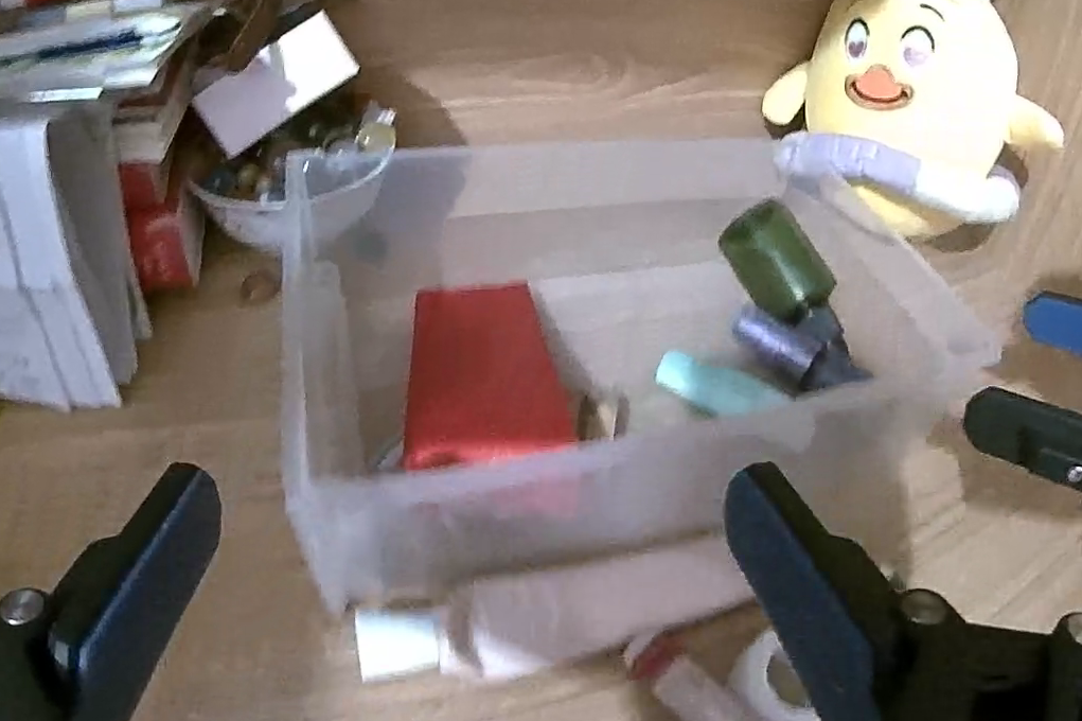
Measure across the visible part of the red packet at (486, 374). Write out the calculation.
Physical size: about 5.4 cm
Edges: (410, 380), (555, 370)
Apparent size = sqrt((555 - 410)^2 + (380 - 370)^2) = 145 px
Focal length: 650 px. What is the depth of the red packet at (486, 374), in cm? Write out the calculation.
Distance from the camera = focal length * physical size / apparent size = 650 * 5.4 / 145 = 24.2 cm
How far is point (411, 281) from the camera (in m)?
0.31
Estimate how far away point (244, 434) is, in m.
0.25
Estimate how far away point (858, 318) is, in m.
0.28
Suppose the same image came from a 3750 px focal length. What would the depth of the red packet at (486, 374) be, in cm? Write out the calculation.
Distance from the camera = focal length * physical size / apparent size = 3750 * 5.4 / 145 = 139.7 cm
